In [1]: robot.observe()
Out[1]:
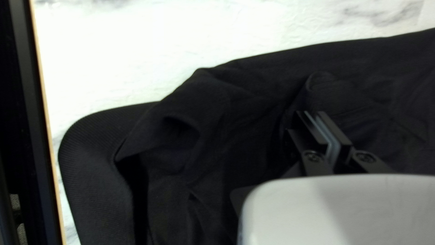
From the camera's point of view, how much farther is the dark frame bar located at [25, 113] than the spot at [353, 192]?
2.7 in

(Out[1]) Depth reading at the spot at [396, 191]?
2.8 in

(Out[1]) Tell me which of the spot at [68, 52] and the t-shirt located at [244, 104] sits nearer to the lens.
the spot at [68, 52]

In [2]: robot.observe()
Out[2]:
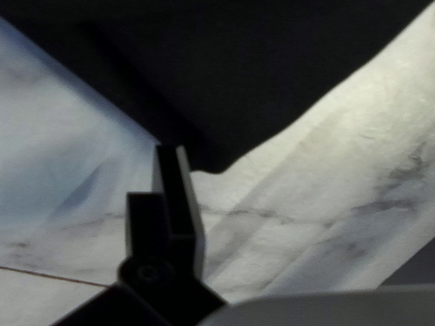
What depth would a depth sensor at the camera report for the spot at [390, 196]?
12.8 in

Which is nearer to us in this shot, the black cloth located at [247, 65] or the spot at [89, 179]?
the black cloth located at [247, 65]

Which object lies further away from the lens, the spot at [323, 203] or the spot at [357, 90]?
the spot at [323, 203]

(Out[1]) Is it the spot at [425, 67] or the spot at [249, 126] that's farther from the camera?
the spot at [425, 67]

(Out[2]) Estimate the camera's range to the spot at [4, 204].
5.6 in

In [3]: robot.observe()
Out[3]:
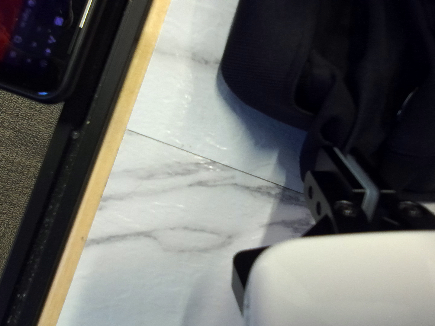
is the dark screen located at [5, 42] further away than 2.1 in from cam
yes

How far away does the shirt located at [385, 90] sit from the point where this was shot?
6.6 in

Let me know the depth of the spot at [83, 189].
5.9 in

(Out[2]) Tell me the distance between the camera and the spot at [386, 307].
3.2 in

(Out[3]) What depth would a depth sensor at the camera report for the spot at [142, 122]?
6.0 in

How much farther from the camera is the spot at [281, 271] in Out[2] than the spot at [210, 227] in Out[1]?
4.9 in

